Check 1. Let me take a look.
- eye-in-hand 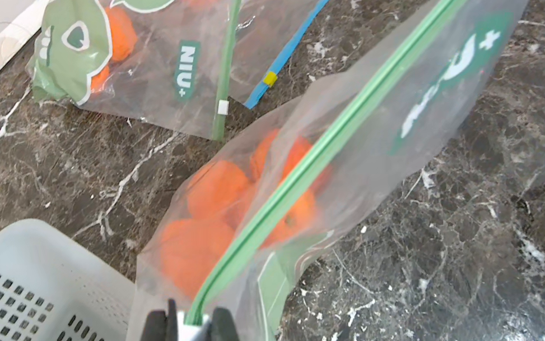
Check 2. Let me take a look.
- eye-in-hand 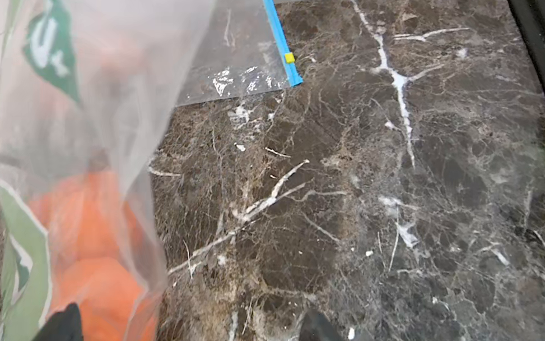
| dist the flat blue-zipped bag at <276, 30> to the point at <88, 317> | 38.7 centimeters. |
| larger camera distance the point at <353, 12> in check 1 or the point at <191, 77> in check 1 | The point at <353, 12> in check 1. |
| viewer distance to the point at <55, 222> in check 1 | 40.1 centimeters. |
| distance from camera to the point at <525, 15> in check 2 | 43.7 centimeters. |
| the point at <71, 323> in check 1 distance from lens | 35.2 centimeters. |
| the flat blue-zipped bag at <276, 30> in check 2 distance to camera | 47.3 centimeters. |
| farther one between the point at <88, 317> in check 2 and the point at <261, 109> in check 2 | The point at <261, 109> in check 2. |
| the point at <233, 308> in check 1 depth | 10.8 centimeters. |
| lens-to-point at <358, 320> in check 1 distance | 36.2 centimeters. |
